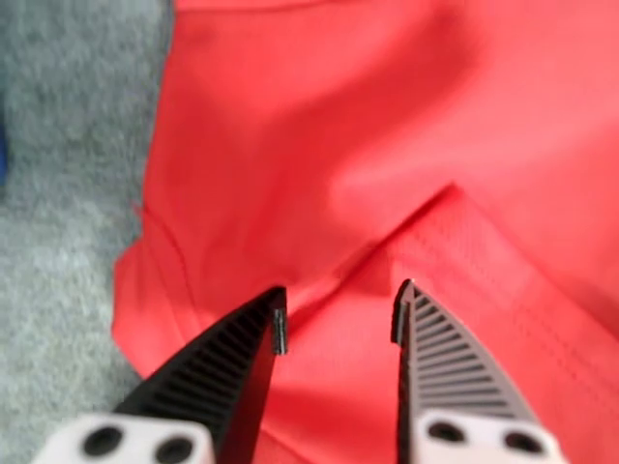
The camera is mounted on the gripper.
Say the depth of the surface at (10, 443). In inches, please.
6.5 in
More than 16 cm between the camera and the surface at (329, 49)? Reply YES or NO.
NO
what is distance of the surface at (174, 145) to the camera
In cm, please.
12.7 cm
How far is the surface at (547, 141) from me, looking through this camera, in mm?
124 mm
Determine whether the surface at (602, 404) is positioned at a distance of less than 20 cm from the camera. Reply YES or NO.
YES
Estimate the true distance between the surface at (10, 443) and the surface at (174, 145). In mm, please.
135 mm
